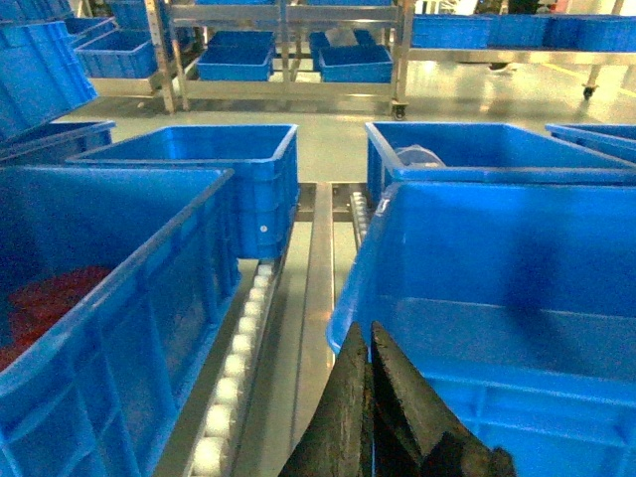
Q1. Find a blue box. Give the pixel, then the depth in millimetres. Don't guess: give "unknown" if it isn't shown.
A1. column 109, row 299, 251 mm

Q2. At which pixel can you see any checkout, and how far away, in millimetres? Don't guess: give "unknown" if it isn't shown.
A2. unknown

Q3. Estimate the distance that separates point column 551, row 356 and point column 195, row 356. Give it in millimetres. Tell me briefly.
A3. Around 388 mm.

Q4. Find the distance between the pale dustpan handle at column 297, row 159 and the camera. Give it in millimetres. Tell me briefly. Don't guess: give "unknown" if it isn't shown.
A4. unknown

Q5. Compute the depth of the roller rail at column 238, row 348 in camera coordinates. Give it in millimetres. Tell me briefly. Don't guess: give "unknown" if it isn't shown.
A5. About 465 mm.

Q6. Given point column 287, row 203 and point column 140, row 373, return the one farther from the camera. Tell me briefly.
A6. Point column 287, row 203 lies farther out.

